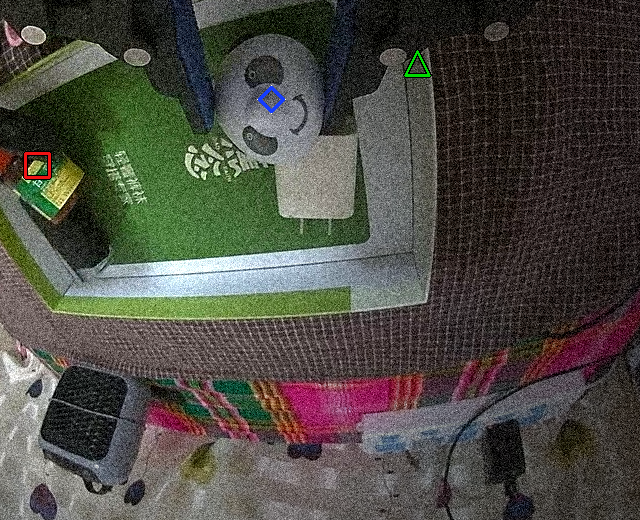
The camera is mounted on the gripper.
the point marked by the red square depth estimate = 4.5 inches
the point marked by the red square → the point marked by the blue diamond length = 4.4 inches
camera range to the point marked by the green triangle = 3.8 inches
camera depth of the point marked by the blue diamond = 3.8 inches
